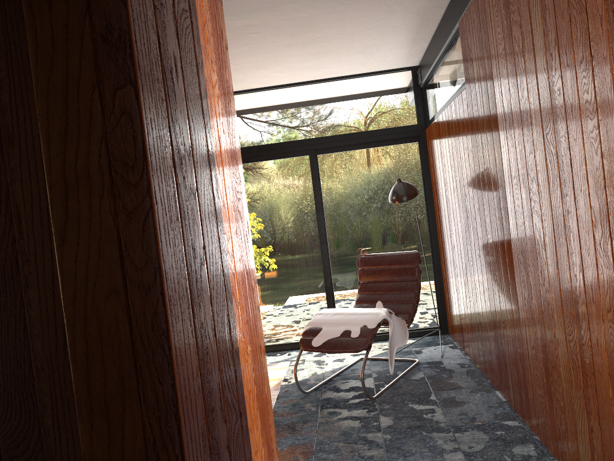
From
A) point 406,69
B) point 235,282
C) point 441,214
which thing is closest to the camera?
point 235,282

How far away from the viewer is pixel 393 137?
508 centimetres

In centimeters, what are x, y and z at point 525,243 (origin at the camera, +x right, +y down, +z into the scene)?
(106, 6, 258)

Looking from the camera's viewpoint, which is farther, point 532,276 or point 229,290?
point 532,276

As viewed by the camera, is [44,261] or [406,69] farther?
[406,69]

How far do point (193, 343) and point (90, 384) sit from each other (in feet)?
0.53

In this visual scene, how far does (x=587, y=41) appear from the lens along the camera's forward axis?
174 cm

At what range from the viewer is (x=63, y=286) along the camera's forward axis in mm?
762

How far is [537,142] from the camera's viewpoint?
227 centimetres

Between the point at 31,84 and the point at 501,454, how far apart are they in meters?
2.55

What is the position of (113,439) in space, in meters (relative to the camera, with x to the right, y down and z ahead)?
(-0.28, 0.30, 0.76)

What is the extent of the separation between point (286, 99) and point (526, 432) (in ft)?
11.7

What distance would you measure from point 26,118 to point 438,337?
436 centimetres

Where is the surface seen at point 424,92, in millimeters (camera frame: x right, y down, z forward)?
(1108, -1300, 5001)

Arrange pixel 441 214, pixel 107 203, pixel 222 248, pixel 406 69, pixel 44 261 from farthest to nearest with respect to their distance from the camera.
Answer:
pixel 406 69
pixel 441 214
pixel 44 261
pixel 222 248
pixel 107 203

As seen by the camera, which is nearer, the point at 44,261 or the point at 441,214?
the point at 44,261

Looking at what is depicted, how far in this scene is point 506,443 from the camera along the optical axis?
2.72 m

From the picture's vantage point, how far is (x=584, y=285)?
198 cm

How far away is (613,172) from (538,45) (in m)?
0.73

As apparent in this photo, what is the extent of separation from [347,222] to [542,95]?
10.3 ft

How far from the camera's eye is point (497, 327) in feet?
10.8

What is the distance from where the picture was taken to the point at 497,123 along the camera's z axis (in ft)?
9.18

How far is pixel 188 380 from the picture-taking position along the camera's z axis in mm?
810
